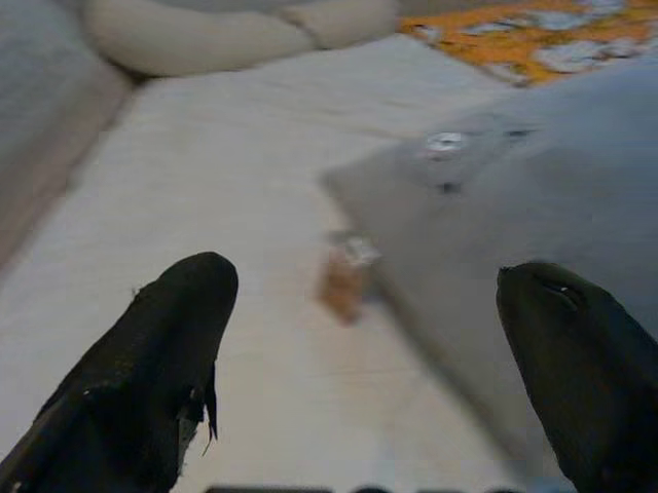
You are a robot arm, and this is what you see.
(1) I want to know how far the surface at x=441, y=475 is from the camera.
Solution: 24.6 cm
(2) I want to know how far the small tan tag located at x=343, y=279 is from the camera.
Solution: 36.3 cm
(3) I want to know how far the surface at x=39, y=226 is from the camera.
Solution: 51.9 cm
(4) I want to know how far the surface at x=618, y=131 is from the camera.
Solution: 24.3 cm
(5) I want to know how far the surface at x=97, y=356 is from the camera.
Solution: 6.3 cm
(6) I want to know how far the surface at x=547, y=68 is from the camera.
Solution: 76.9 cm
